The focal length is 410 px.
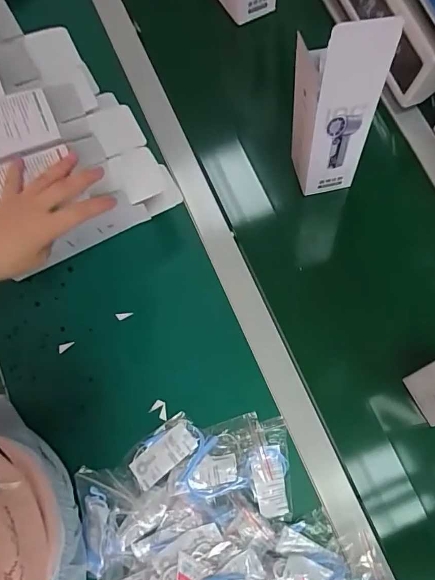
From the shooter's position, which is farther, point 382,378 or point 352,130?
point 382,378

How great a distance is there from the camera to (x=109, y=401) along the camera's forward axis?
533 mm

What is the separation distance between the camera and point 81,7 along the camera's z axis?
2.456 ft

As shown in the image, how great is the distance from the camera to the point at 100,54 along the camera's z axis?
2.332 ft

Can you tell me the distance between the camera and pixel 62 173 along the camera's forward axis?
0.464m

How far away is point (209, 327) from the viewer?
57.0 cm

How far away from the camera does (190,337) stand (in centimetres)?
56.8

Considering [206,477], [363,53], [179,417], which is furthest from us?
[179,417]

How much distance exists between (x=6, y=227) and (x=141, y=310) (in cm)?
18.6

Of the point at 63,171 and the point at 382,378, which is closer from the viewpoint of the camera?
the point at 63,171

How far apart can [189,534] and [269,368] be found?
1.342 ft

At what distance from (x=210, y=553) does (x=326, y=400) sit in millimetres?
510

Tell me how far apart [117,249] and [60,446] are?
265mm

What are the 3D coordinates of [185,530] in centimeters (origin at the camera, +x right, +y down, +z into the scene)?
(-3.4, 27.1, 42.8)

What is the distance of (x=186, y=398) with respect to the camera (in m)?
0.566

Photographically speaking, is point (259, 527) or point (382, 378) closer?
point (259, 527)

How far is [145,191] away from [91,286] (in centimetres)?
14.8

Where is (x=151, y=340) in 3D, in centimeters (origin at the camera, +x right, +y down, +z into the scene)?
(-8.3, 7.4, 56.1)

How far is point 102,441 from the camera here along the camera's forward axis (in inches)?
19.97

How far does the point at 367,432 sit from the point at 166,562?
53.4 centimetres

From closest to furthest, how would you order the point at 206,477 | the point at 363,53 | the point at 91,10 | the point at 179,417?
the point at 363,53 → the point at 206,477 → the point at 179,417 → the point at 91,10

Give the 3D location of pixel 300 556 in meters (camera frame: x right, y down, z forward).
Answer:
(0.091, 0.298, 0.401)

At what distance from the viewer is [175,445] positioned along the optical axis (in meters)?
0.477
